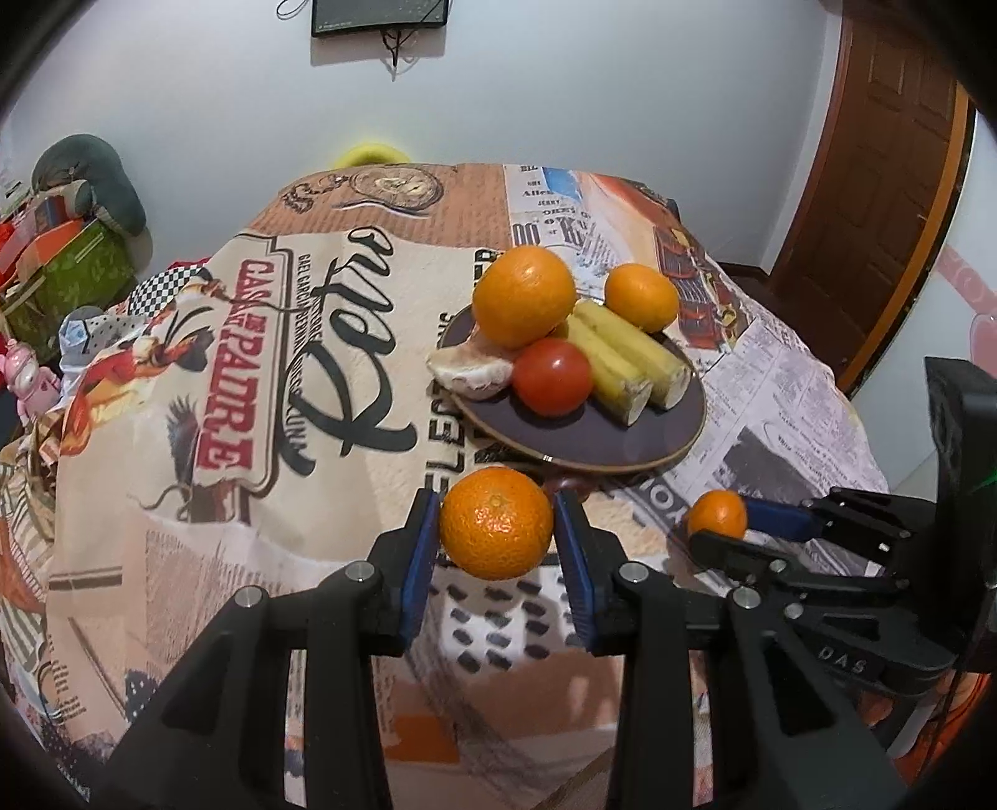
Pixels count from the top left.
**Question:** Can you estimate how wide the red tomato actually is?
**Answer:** 0.045 metres

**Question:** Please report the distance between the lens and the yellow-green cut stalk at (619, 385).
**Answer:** 0.225 metres

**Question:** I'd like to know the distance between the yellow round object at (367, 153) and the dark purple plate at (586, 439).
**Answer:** 1.183 metres

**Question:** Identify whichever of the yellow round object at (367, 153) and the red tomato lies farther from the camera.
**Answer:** The yellow round object

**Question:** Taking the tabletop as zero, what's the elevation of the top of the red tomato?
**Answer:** 0.043 metres

